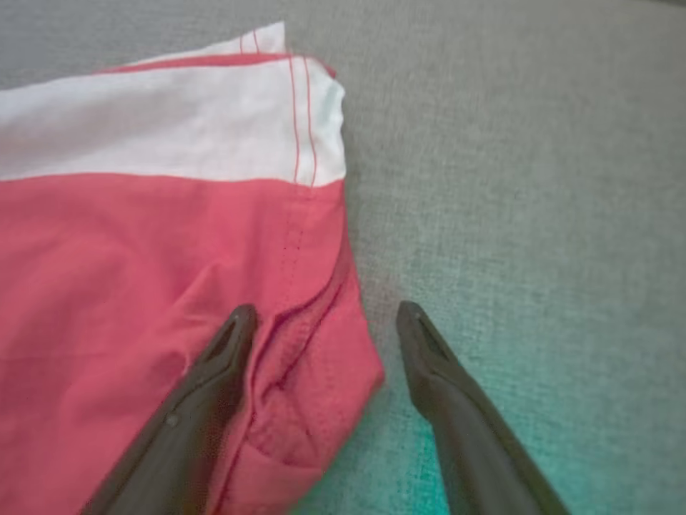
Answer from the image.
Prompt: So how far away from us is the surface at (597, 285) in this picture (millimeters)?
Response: 106 mm

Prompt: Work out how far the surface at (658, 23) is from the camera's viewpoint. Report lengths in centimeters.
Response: 16.1 cm

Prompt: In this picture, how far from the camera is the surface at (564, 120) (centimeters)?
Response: 13.2 cm

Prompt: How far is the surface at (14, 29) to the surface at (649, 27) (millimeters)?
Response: 300 mm

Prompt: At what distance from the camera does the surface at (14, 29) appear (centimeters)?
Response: 16.9 cm

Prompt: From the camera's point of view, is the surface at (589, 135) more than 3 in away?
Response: Yes

